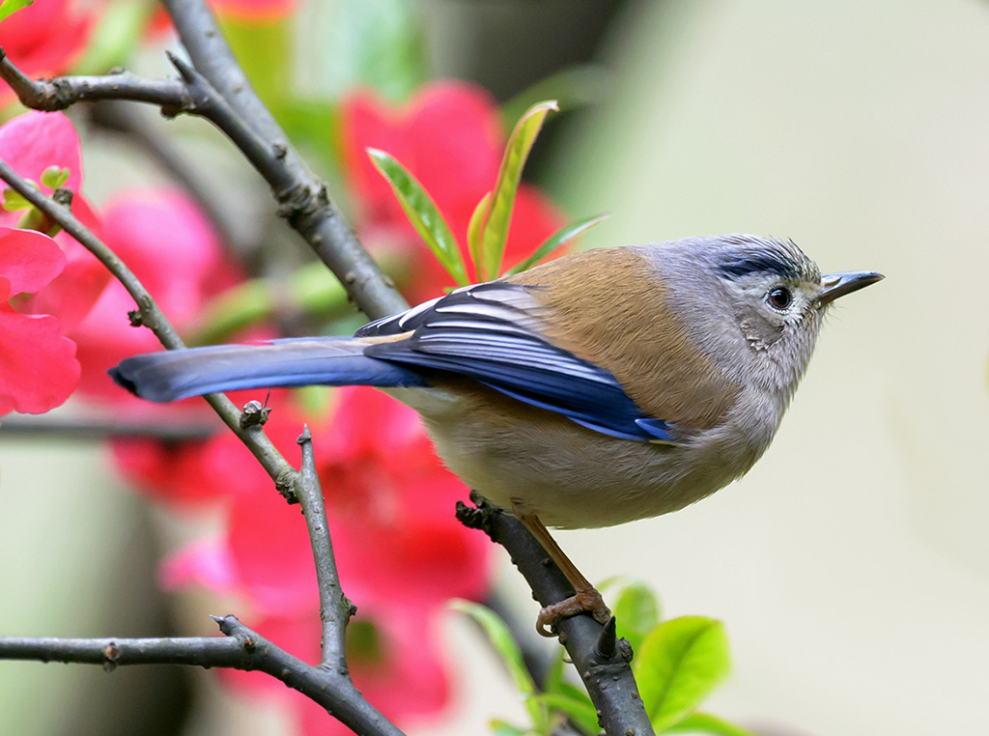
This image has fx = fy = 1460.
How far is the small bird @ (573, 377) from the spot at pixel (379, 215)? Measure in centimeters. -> 8.2 centimeters
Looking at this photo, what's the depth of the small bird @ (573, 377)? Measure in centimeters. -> 26.0 centimeters or so.
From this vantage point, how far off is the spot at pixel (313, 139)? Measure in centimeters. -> Around 33.6 centimeters.
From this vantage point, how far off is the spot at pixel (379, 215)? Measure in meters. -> Roughly 0.323 meters from the viewpoint.
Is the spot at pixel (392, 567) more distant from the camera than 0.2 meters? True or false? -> True
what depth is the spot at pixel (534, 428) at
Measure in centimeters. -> That's 26.0 centimeters.
